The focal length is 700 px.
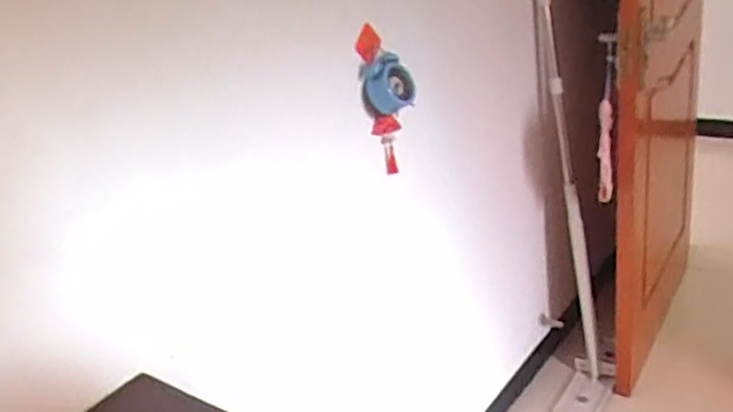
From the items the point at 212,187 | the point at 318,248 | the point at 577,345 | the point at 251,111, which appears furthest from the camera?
the point at 577,345

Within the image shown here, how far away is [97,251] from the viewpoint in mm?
1702

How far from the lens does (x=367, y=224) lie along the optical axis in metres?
1.538

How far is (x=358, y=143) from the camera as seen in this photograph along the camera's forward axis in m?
1.307

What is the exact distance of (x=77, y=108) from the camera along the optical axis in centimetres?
141.5

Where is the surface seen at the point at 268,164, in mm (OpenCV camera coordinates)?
(-206, -86, 1466)

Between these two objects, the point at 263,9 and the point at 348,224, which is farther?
the point at 348,224

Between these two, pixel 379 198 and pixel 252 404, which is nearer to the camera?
pixel 379 198

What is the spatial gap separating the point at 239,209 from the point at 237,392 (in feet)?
2.193

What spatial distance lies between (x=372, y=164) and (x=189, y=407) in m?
0.653

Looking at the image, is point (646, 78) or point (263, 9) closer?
point (263, 9)

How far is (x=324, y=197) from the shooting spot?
1546 mm

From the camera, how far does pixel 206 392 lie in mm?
1951

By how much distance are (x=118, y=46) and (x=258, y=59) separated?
27.7 cm

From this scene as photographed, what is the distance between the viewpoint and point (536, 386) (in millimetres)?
1832

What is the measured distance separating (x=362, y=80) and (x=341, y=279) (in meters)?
0.702

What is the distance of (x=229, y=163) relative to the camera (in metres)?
1.468

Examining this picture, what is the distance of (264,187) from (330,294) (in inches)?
15.21

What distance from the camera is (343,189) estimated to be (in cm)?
150.4

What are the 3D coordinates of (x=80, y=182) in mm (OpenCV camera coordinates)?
(-643, -53, 1573)

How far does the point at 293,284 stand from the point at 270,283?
58 millimetres

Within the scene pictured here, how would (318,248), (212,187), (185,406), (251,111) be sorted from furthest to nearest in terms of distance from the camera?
(318,248), (212,187), (251,111), (185,406)

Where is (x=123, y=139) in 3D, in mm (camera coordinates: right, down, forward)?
(-512, -139, 1471)
